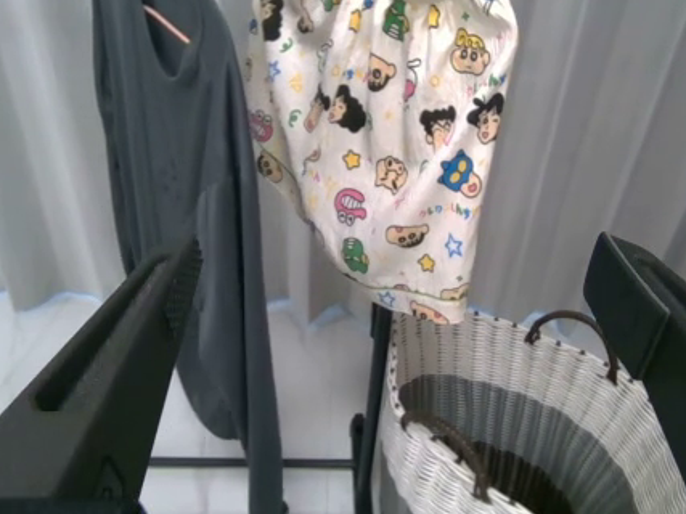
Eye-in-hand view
depth of the surface at (526, 439)
Answer in meters. Return JSON.
Answer:
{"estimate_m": 0.96}
depth of the surface at (26, 105)
Answer in meters. Return JSON.
Answer:
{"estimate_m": 1.28}
depth of the surface at (65, 124)
Answer in meters. Return JSON.
Answer:
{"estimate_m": 1.29}
depth of the surface at (553, 122)
Answer in meters. Return JSON.
Answer:
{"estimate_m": 1.31}
depth of the surface at (532, 386)
Answer in meters. Return JSON.
Answer:
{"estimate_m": 0.92}
depth of the surface at (421, 495)
Answer in meters. Return JSON.
Answer:
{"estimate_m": 0.71}
